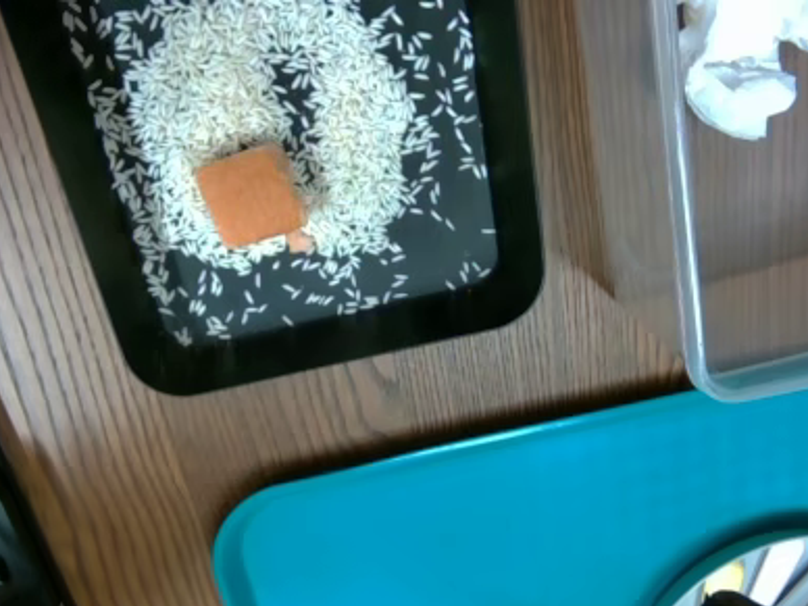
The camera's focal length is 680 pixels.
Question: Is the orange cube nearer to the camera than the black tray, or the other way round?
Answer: Of the black tray and the orange cube, nearest the camera position is the orange cube.

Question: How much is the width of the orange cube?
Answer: The estimated width of the orange cube is 0.04 metres.

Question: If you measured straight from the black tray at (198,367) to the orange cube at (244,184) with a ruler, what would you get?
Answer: The black tray at (198,367) and the orange cube at (244,184) are 0.09 metres apart.

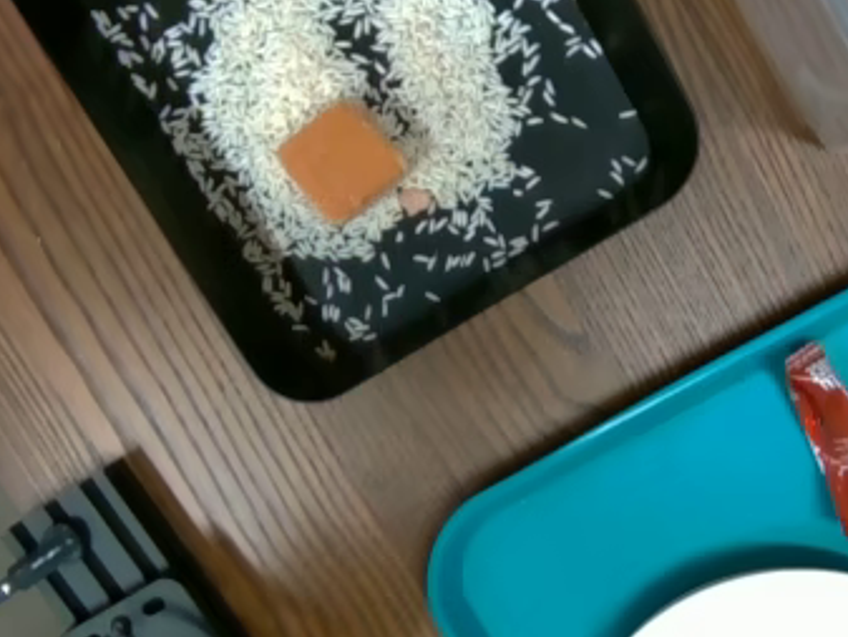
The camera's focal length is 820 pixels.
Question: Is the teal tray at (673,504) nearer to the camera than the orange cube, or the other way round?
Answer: Of the orange cube and the teal tray at (673,504), nearest the camera position is the orange cube.

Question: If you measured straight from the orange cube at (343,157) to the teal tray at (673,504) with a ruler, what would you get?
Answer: The orange cube at (343,157) and the teal tray at (673,504) are 0.20 metres apart.

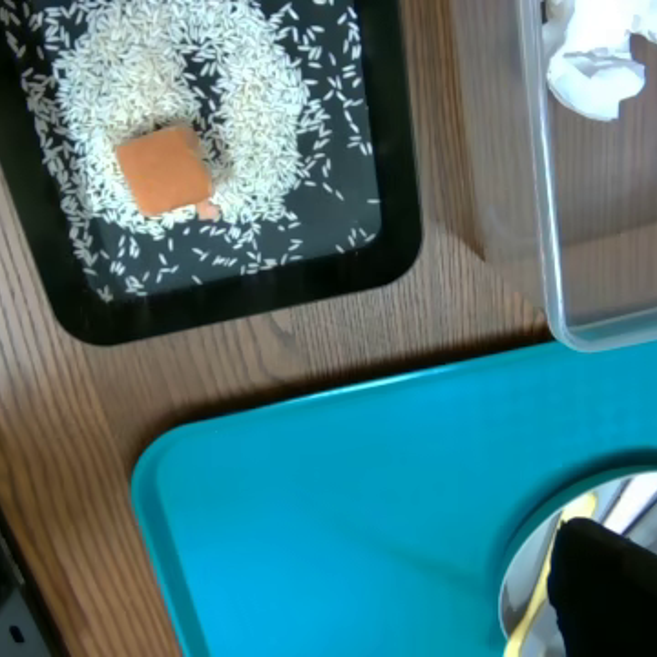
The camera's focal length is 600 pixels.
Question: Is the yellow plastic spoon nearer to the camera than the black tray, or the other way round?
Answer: Of the black tray and the yellow plastic spoon, nearest the camera position is the black tray.

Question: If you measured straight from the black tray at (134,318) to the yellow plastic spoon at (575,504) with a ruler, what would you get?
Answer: The black tray at (134,318) and the yellow plastic spoon at (575,504) are 0.32 metres apart.

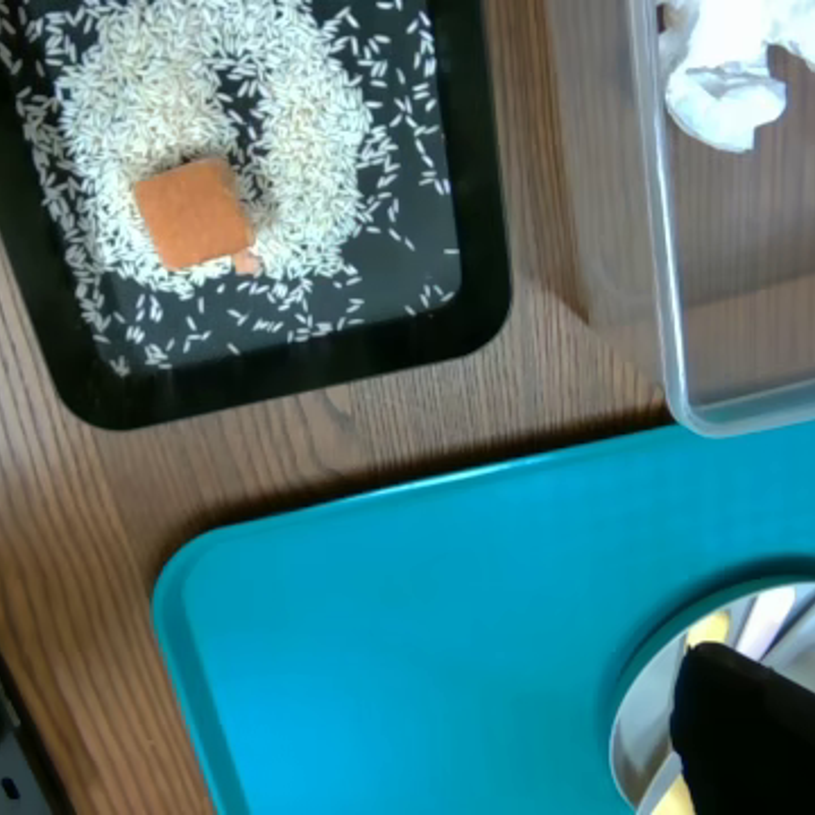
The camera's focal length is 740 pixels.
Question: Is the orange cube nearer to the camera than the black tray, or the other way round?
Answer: Of the black tray and the orange cube, nearest the camera position is the orange cube.

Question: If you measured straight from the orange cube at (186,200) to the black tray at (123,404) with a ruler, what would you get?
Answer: The orange cube at (186,200) and the black tray at (123,404) are 0.10 metres apart.

